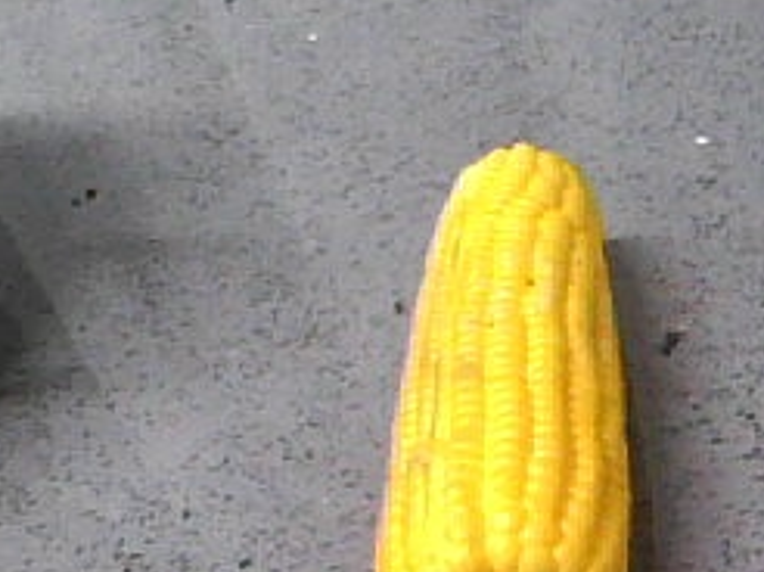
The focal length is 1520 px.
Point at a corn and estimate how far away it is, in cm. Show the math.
Position in the image: (507, 418)
Opposite edges: (397, 402), (628, 431)
Apparent size = √((628 − 397)² + (431 − 402)²) = 233 px
True size ≈ 4.9 cm
Depth = focal length × true size / apparent size = 1520 × 4.9 / 233 = 32.0 cm
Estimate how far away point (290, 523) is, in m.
0.363
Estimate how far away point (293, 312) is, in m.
0.433
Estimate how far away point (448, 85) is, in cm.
51.8
